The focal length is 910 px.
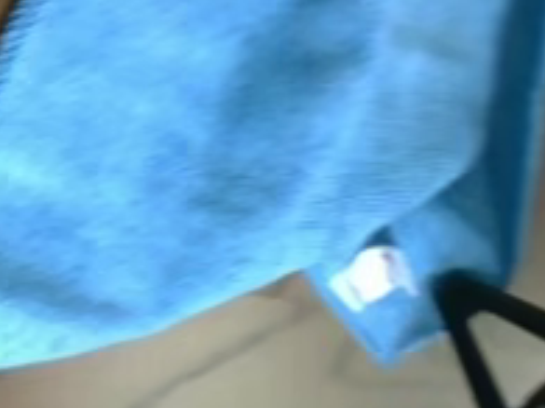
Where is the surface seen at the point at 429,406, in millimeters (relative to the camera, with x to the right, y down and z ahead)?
(100, 129, 574)

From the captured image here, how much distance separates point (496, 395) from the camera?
13.73 inches

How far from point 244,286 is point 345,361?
161mm

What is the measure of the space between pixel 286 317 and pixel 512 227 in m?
0.105

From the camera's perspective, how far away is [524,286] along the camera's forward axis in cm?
62.0

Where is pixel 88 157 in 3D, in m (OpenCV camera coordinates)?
(-0.049, -0.012, 0.243)

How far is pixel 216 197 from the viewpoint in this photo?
27.8 cm

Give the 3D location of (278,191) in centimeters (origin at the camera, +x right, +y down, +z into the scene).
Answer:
(0.2, -0.4, 28.8)

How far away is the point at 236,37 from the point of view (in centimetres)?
27.0

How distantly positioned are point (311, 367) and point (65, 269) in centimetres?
19.4

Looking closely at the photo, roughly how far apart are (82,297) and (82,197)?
0.028 meters

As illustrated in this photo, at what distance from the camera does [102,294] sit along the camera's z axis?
256 mm

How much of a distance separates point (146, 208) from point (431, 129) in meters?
0.131

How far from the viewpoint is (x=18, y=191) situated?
0.230 m

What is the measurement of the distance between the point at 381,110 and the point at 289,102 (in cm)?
4.8

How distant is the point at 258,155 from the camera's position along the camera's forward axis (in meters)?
0.282

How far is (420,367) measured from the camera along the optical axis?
0.529m

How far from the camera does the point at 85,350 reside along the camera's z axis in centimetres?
26.1
